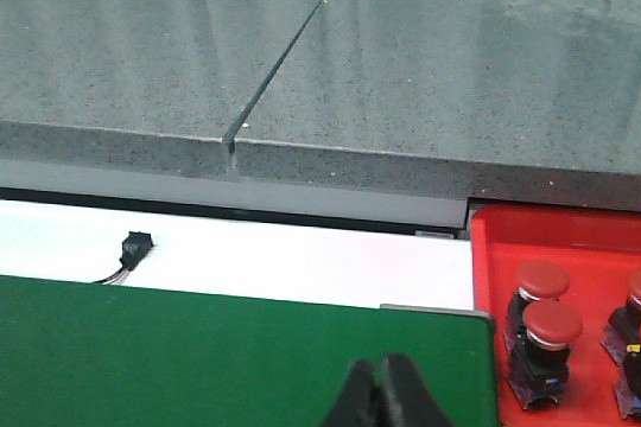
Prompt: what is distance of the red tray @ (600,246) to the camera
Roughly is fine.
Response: 560 mm.

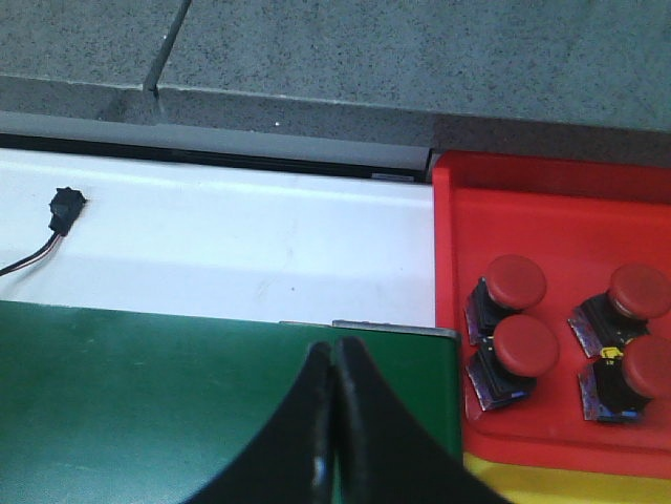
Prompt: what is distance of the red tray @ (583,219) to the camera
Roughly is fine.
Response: 443 mm.

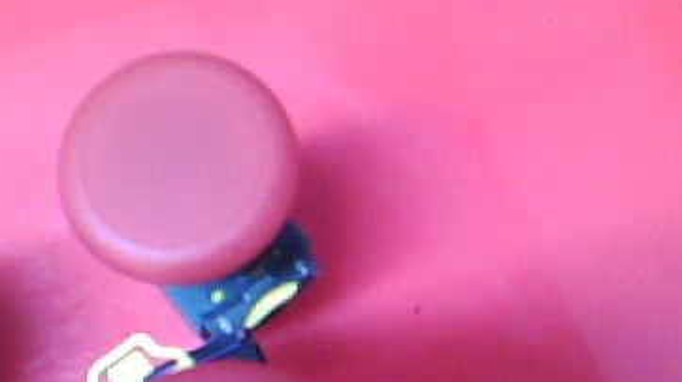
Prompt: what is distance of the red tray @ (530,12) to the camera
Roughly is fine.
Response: 227 mm.

